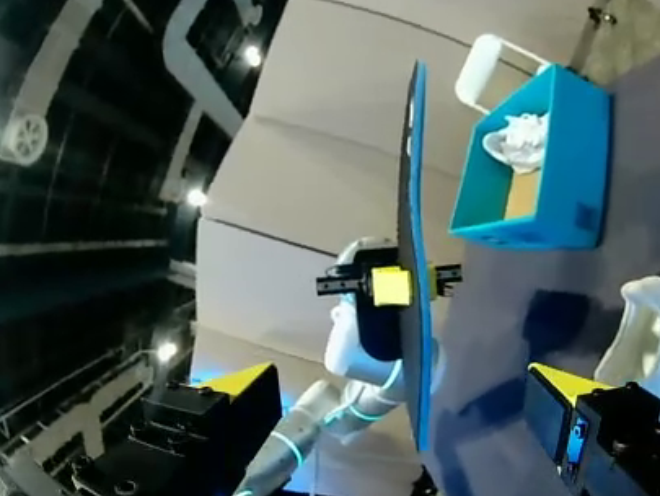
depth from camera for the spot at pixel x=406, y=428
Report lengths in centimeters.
roughly 211.3 centimeters

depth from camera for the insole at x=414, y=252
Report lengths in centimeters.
roughly 20.1 centimeters

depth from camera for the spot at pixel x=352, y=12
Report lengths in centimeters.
roughly 168.4 centimeters

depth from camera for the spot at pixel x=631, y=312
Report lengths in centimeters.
roughly 25.8 centimeters

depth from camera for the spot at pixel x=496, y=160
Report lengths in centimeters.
roughly 78.8 centimeters

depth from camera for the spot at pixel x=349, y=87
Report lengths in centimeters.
roughly 184.6 centimeters

